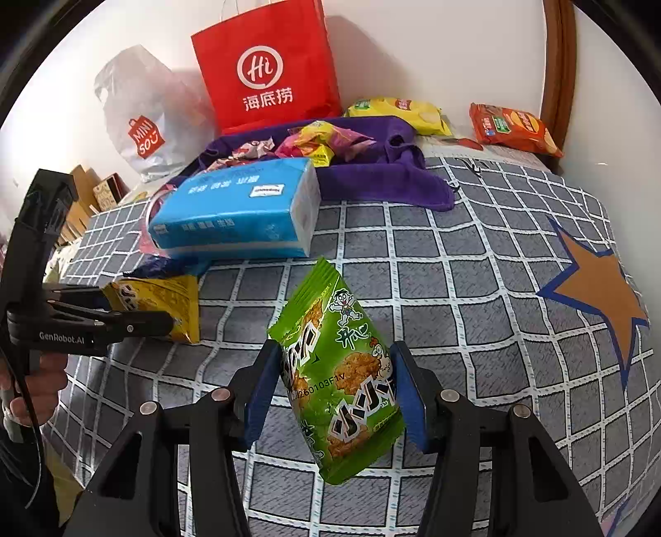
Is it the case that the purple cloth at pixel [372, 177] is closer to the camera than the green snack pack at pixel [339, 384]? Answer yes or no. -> no
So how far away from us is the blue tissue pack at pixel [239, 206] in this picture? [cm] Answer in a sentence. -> In camera coordinates, the blue tissue pack at pixel [239, 206] has a depth of 17.8 centimetres.
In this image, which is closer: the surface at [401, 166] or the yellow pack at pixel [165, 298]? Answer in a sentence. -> Between the surface at [401, 166] and the yellow pack at pixel [165, 298], the one closer to the camera is the yellow pack at pixel [165, 298].
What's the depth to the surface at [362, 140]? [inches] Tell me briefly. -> The surface at [362, 140] is at a depth of 10.7 inches.
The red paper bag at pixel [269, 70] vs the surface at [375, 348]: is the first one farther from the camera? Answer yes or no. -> yes
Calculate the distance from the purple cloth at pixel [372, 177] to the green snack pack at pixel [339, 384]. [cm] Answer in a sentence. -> Measured point to point, the purple cloth at pixel [372, 177] and the green snack pack at pixel [339, 384] are 20.2 centimetres apart.
